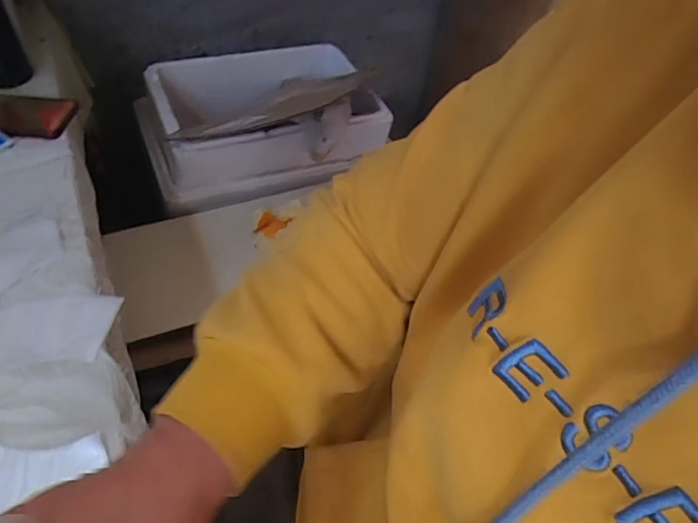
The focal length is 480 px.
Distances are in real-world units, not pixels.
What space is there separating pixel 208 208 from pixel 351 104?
0.327 meters

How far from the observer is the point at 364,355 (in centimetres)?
31.5

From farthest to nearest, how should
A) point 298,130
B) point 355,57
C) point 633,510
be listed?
point 355,57 → point 298,130 → point 633,510

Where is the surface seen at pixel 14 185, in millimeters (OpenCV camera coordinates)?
(-375, -86, 502)

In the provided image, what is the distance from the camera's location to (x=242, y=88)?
985mm

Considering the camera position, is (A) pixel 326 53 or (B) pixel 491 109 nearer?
(B) pixel 491 109

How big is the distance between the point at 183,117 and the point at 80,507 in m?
0.800

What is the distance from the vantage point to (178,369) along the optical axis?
2.284 feet

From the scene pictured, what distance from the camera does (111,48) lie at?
907mm

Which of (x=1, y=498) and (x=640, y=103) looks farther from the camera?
(x=1, y=498)

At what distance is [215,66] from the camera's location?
929 millimetres

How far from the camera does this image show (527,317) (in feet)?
0.625

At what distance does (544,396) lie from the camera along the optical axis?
0.635 ft

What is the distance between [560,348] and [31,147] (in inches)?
23.89

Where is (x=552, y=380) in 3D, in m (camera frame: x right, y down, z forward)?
(0.075, 0.045, 0.191)

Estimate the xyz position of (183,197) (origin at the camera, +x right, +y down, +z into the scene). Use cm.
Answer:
(-29.0, -11.2, 81.3)

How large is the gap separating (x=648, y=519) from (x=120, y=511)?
20.5 cm

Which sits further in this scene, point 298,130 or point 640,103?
point 298,130

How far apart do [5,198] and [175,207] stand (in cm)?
33.6

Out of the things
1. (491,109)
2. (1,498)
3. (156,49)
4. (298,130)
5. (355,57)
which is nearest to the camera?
(491,109)

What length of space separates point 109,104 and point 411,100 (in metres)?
0.804

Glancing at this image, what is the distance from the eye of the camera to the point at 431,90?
1315 millimetres

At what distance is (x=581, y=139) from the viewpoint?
20.3 centimetres
